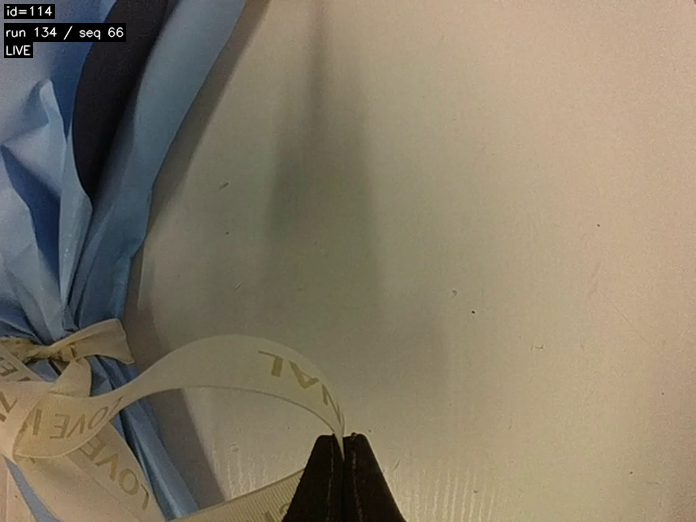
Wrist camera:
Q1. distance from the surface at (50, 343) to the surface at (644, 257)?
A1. 30.5 centimeters

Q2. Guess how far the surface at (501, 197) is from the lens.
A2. 17.7 centimeters

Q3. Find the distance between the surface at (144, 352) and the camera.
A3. 16.2 centimeters

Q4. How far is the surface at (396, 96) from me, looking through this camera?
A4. 18.7 centimeters

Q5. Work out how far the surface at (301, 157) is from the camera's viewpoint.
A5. 18.0 centimeters

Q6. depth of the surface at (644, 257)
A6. 17.2 centimeters

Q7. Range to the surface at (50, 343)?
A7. 11.7 centimeters

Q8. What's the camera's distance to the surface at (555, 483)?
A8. 15.1 centimeters

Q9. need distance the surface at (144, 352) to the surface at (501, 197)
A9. 19.5 centimeters

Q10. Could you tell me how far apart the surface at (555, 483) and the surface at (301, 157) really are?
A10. 21.6 centimeters

